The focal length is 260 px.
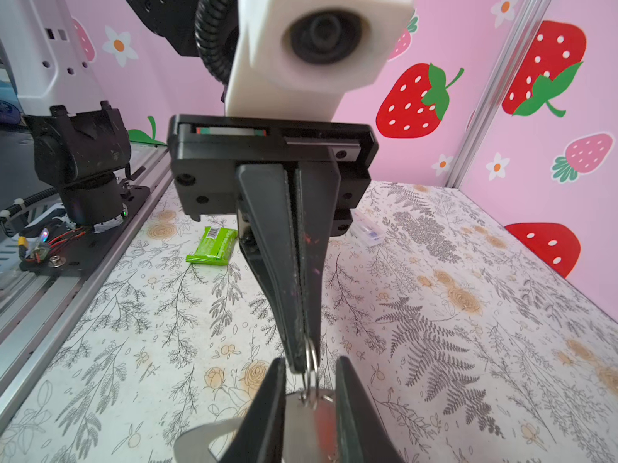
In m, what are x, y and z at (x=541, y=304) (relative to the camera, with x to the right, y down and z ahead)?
(0.353, 0.103, 0.394)

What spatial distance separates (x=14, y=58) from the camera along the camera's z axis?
0.242m

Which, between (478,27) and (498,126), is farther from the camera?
(498,126)

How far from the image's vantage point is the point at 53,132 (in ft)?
0.901

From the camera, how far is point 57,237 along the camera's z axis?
1.066 feet

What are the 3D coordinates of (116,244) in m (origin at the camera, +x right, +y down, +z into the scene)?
(-0.259, 0.016, 0.351)

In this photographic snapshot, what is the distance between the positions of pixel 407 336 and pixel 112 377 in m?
0.301

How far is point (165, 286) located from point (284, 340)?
10.30 inches

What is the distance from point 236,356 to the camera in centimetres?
26.2

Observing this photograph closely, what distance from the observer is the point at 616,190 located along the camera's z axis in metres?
0.426

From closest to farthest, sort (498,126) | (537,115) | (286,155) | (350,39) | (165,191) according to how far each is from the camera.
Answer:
1. (350,39)
2. (286,155)
3. (165,191)
4. (537,115)
5. (498,126)

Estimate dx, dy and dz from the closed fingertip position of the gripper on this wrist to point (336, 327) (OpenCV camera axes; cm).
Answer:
(3.2, 5.7, 21.1)

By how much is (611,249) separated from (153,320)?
68.7cm

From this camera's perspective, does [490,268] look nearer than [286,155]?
No

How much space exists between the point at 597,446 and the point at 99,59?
92.0 cm

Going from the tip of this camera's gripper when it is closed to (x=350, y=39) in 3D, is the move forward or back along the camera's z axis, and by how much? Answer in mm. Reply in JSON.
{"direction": "back", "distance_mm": 25}

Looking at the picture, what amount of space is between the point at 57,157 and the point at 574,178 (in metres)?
0.802

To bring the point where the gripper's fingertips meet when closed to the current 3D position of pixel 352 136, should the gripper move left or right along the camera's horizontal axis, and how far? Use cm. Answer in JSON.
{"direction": "right", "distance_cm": 2.4}

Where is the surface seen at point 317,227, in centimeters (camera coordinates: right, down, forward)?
(0.4, -0.2, 11.1)

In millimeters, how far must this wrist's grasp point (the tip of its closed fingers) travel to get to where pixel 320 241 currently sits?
47

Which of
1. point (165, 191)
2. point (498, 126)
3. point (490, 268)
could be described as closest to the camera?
point (490, 268)

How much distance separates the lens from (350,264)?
1.314 ft

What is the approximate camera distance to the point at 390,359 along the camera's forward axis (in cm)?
28.6

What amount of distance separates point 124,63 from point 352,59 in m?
0.671

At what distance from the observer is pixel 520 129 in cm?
58.6

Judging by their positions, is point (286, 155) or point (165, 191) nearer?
point (286, 155)

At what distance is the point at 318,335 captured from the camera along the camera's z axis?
10.4 cm
